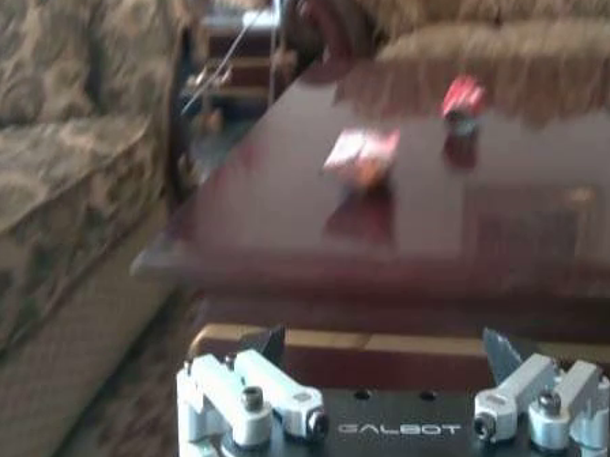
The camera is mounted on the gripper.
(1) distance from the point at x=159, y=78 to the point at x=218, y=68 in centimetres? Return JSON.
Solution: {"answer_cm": 69.4}
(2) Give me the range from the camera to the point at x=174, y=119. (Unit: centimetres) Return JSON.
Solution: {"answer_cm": 127.5}
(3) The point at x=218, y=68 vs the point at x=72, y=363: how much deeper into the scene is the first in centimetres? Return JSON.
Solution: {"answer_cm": 91.7}
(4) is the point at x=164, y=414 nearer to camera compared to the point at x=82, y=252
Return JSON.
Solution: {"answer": false}
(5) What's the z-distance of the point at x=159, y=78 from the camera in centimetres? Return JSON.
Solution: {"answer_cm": 122.3}
